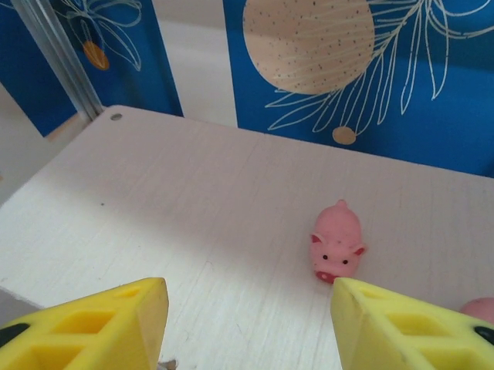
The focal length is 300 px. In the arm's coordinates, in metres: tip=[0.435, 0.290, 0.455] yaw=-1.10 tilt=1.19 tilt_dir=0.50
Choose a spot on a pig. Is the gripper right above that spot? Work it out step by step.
Pig: pixel (337, 243)
Going straight down, the gripper lands at: (259, 359)
Gap right in the picture: about 0.047 m
Gap up in the picture: about 0.056 m
Picture right, in the arm's axes = (cos(yaw), sin(yaw)) = (cos(-1.10), sin(-1.10)) = (0.454, -0.891)
Picture up, in the arm's axes = (-sin(yaw), cos(yaw)) = (0.891, 0.454)
Move = gap right * picture right + gap up * picture up = 0.047 * (0.454, -0.891) + 0.056 * (0.891, 0.454) = (0.071, -0.016) m
Target = tip + move = (0.435, 0.290) + (0.071, -0.016) = (0.506, 0.274) m
Length of the move = sqrt(0.071^2 + (-0.016)^2) = 0.073 m
Lined up (within 0.02 m)? 0.073 >= 0.02, so no
